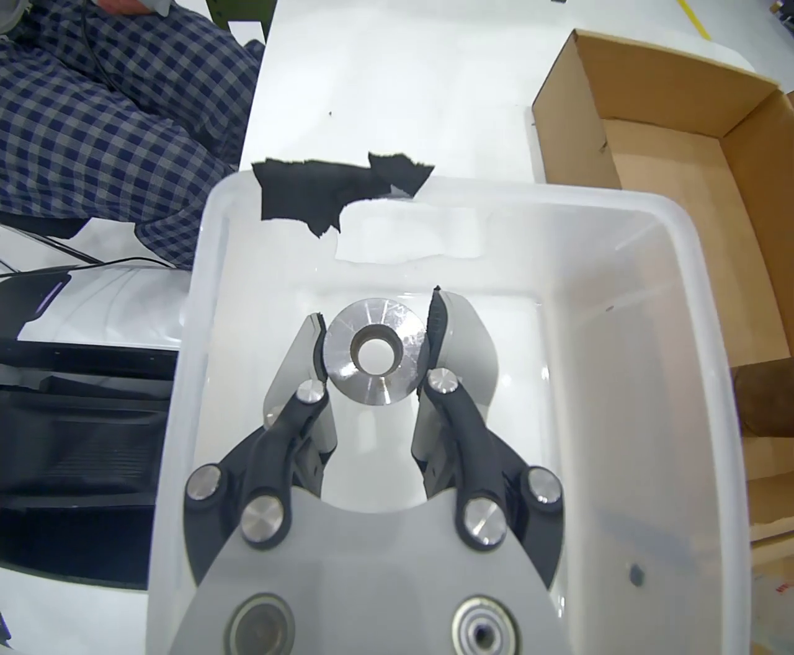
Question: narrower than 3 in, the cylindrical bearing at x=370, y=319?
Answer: yes

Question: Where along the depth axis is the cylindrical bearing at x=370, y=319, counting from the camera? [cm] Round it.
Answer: Roughly 11 cm.

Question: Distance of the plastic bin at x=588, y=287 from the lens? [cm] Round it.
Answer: Close to 16 cm.

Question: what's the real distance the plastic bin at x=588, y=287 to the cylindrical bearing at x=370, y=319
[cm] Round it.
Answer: Straight line: 13 cm.

